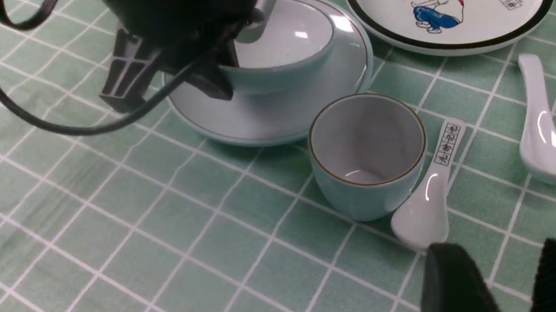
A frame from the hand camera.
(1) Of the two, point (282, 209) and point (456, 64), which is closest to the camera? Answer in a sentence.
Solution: When point (282, 209) and point (456, 64) are compared by distance to the camera, the closer is point (282, 209).
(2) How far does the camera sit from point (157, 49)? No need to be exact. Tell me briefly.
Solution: The distance from the camera to point (157, 49) is 0.31 m.
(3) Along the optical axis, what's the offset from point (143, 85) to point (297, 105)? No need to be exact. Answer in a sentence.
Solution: The offset in depth of point (297, 105) relative to point (143, 85) is 0.11 m.
